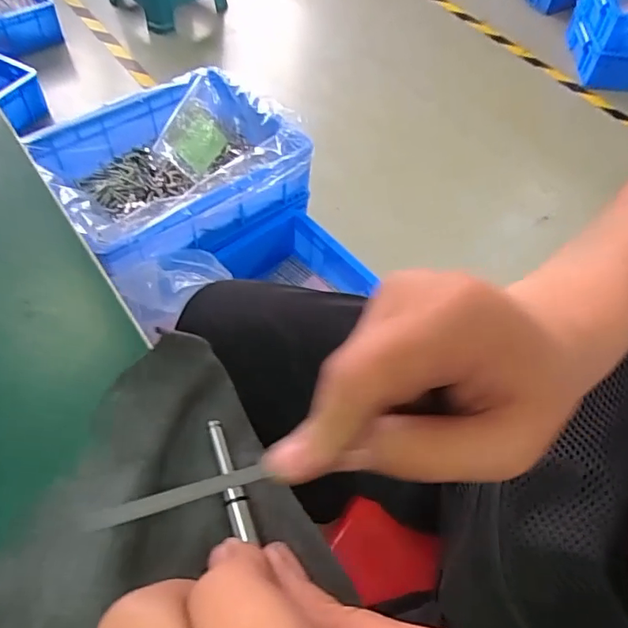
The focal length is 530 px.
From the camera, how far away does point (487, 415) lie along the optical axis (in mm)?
161

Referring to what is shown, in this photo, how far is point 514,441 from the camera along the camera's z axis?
0.159m

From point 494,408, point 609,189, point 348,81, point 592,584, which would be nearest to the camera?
point 494,408

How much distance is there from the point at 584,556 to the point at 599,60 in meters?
1.529

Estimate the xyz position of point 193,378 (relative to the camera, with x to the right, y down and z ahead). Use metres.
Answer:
(-0.040, 0.022, 0.176)

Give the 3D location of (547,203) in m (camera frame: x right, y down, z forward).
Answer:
(0.745, -0.352, 1.711)

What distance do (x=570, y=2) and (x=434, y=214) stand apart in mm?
751

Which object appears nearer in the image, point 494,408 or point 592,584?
point 494,408

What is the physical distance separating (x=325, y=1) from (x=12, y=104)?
0.936m

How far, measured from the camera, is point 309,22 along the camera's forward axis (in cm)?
155.8

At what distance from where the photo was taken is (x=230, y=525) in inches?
6.01

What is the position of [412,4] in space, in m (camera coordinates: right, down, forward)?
(0.293, -0.916, 1.620)

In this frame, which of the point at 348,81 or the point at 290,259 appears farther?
the point at 348,81

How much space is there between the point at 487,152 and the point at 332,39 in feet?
1.836

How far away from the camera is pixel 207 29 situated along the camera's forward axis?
5.001 feet

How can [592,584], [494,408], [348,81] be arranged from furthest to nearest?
[348,81]
[592,584]
[494,408]

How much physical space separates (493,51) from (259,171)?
3.475ft

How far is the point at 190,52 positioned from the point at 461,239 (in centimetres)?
99.3

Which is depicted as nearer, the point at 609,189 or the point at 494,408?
the point at 494,408

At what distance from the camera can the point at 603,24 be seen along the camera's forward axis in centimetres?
139.2

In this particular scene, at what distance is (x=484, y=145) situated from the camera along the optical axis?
1.620 metres

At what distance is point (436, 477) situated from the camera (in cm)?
16.1

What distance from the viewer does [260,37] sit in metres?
1.520
